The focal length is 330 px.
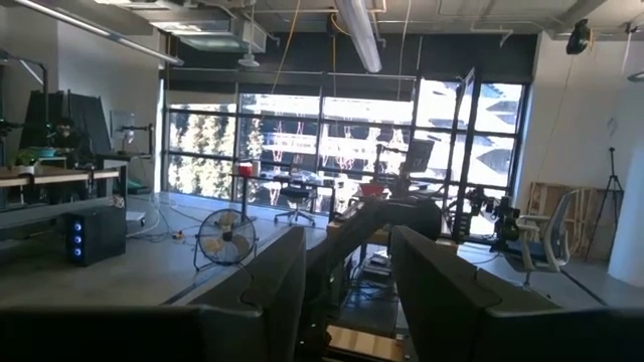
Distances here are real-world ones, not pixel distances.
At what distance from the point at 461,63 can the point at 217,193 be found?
393.1 centimetres

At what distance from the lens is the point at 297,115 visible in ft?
15.352

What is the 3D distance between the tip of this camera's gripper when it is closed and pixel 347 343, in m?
0.811

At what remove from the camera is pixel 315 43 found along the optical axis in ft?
14.987

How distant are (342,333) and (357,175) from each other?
12.178ft

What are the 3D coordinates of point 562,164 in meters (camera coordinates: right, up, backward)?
(2.862, 0.236, -3.863)

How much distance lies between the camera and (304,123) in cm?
466.1

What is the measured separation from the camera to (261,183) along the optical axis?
473.5cm

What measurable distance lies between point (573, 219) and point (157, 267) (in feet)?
14.957

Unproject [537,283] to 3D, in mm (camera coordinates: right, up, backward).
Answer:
(2137, -990, -3224)

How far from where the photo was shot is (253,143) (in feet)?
15.948

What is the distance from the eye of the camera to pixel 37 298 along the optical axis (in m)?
2.279

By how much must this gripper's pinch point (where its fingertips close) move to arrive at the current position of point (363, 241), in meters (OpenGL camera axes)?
(0.059, -0.082, -0.461)

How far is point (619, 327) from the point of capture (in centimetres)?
3.5

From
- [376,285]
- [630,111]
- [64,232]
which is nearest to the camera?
[376,285]

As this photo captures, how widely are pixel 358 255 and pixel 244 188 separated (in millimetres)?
2090

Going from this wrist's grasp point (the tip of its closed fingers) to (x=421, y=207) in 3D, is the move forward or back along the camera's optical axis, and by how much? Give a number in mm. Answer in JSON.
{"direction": "forward", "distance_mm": 470}

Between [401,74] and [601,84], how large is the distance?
7.433 feet

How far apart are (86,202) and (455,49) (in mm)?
4561

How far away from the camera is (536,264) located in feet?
8.611

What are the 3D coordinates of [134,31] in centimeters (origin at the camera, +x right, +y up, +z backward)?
(-253.2, 203.6, -430.6)

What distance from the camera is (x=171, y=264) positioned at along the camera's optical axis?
3.051 meters

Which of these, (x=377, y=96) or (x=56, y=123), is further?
(x=377, y=96)

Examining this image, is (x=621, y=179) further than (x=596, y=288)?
Yes

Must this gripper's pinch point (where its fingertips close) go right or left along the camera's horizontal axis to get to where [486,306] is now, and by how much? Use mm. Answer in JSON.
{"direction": "right", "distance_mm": 19}

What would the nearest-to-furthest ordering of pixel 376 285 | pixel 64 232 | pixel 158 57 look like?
pixel 376 285 → pixel 64 232 → pixel 158 57

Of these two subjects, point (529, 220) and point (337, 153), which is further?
point (337, 153)
